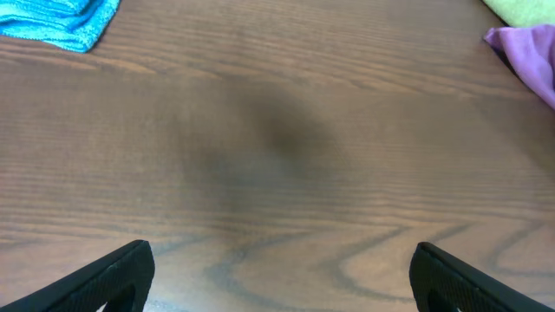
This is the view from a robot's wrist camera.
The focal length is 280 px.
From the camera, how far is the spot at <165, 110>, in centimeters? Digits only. 30.6
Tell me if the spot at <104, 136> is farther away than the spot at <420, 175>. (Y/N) N
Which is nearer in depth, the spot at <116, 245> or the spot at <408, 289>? spot at <116, 245>
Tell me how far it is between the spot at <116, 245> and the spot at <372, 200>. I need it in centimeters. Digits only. 26.3
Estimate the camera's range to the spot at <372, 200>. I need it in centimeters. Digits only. 31.8
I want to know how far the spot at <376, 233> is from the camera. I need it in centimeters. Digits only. 30.6
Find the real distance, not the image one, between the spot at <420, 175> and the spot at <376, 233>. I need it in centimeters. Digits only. 9.6
